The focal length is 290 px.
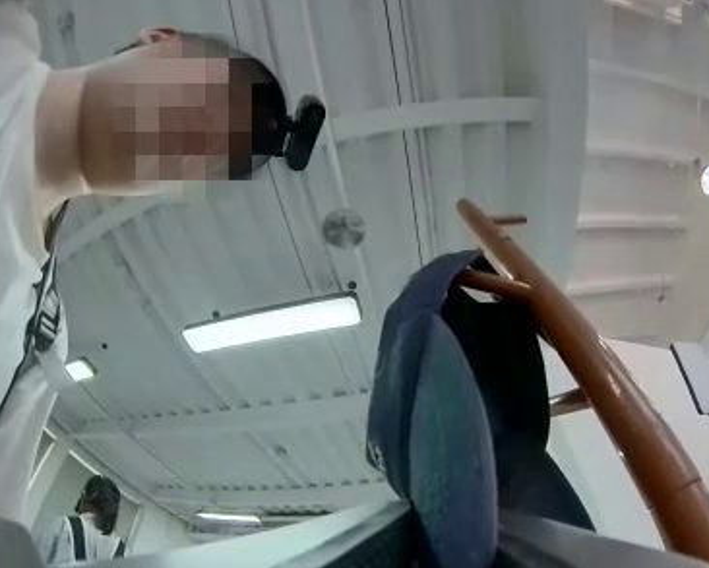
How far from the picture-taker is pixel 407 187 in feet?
5.576

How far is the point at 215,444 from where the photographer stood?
3.174 m

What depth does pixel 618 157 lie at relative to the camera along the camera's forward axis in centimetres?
375.4

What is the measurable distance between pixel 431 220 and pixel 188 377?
256.6 centimetres

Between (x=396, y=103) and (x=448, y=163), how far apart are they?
0.429m

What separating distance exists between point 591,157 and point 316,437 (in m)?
5.871

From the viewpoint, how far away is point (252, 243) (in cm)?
195.3

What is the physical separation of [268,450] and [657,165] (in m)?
7.713

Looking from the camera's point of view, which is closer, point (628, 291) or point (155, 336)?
point (155, 336)

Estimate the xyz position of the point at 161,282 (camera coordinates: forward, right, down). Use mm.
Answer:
(2166, -1475, -71)

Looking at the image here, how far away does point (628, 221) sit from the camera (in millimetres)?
4185

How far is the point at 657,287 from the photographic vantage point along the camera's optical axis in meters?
4.517

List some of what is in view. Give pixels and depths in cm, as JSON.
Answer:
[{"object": "curved wooden hook", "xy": [611, 394], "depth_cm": 12.5}]

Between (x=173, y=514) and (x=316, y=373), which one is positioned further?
(x=173, y=514)

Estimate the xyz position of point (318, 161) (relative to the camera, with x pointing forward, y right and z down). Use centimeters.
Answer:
(169.7, -21.3, -69.1)

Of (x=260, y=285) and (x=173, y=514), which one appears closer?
(x=260, y=285)

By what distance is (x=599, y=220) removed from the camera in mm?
4370

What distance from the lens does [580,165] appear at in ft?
4.060
